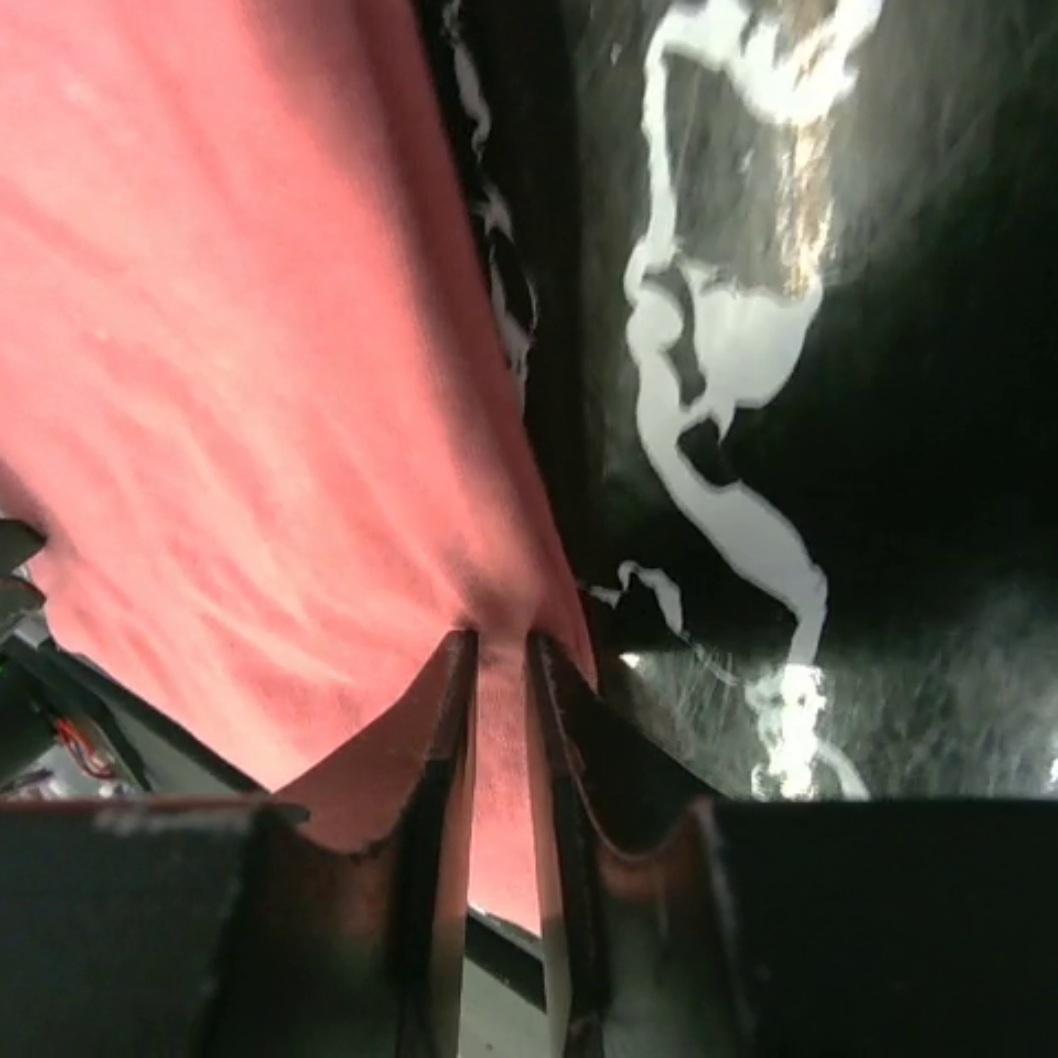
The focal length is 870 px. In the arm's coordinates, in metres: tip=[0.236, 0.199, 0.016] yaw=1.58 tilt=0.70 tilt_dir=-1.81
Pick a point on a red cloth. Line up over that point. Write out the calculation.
Red cloth: at (150, 243)
Going straight down, the gripper lands at: (498, 650)
Gap right in the picture ~ -0.062 m
Gap up in the picture ~ 0.060 m
Picture right, in the arm's axes = (cos(yaw), sin(yaw)) = (cos(1.58), sin(1.58)) = (-0.009, 1.000)
Picture up, in the arm's axes = (-sin(yaw), cos(yaw)) = (-1.000, -0.009)
Move = gap right * picture right + gap up * picture up = -0.062 * (-0.009, 1.000) + 0.060 * (-1.000, -0.009) = (-0.059, -0.063) m
Goal = tip + move = (0.236, 0.199) + (-0.059, -0.063) = (0.177, 0.136) m
Distance to move = sqrt((-0.059)**2 + (-0.063)**2) = 0.086 m
Already lined up (within 0.02 m)? 0.086 >= 0.02, so no
